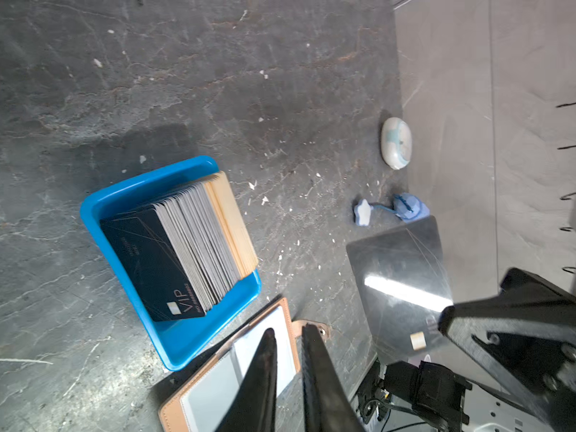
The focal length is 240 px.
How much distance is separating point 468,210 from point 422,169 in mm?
150

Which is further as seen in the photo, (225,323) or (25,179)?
(225,323)

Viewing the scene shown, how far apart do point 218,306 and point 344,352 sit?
0.971 ft

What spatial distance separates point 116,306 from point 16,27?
18.4 centimetres

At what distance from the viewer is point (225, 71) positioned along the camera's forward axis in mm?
250

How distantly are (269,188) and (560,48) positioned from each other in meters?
0.631

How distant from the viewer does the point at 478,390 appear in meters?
0.412

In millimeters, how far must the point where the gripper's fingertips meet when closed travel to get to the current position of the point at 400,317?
92

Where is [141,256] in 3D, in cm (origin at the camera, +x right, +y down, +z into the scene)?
(-10.7, 2.7, 17.9)

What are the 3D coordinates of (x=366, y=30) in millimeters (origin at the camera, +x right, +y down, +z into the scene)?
(159, -350, 469)

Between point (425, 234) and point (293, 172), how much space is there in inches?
8.34

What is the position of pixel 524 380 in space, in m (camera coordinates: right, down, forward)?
(0.145, 0.094, 0.150)

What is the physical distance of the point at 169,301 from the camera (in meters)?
0.191

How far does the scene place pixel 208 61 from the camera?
0.237 metres

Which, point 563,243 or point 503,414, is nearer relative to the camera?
point 503,414

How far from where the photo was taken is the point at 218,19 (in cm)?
24.2

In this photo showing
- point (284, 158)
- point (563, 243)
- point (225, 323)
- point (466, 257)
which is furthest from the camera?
point (466, 257)

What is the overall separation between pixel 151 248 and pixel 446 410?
1.679 feet

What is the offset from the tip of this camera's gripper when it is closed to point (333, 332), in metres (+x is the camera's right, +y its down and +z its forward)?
(0.074, 0.131, 0.307)

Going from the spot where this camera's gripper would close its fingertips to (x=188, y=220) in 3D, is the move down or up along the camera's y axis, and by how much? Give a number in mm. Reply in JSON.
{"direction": "up", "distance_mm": 44}

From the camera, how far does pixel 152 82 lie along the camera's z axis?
202 mm

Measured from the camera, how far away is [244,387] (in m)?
0.070

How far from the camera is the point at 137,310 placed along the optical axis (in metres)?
0.165

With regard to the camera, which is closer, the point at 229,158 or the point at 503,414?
the point at 229,158

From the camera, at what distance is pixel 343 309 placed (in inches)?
16.64

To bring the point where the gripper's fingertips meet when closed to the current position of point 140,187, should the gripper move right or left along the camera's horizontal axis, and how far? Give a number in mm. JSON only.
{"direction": "left", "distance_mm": 101}

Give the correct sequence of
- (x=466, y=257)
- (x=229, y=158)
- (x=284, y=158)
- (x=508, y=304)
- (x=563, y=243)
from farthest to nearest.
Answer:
(x=466, y=257)
(x=563, y=243)
(x=284, y=158)
(x=229, y=158)
(x=508, y=304)
